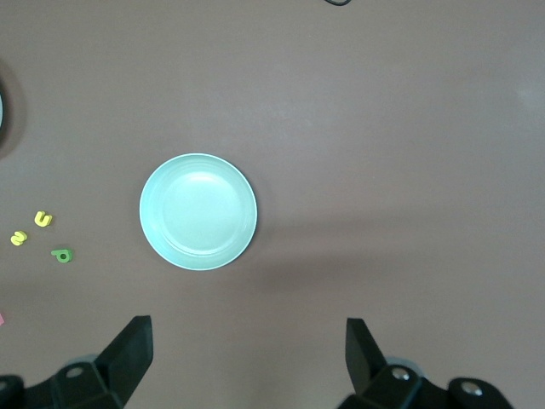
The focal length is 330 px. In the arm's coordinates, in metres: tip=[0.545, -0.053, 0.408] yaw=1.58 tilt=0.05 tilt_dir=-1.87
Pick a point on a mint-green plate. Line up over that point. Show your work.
Mint-green plate: at (197, 199)
Where the gripper would land: (277, 216)
Gap right in the image ≈ -0.137 m
Gap up in the image ≈ 0.030 m
Image right, in the arm's axes = (cos(yaw), sin(yaw)) = (cos(1.58), sin(1.58)) = (-0.009, 1.000)
Image up, in the arm's axes = (-sin(yaw), cos(yaw)) = (-1.000, -0.009)
Move = gap right × image right + gap up × image up = -0.137 × (-0.009, 1.000) + 0.030 × (-1.000, -0.009) = (-0.029, -0.137) m
Goal = tip + move = (0.545, -0.053) + (-0.029, -0.137) = (0.516, -0.190) m
Distance to move = √((-0.029)² + (-0.137)²) = 0.140 m
Already lined up (within 0.02 m)? 0.140 ≥ 0.02, so no
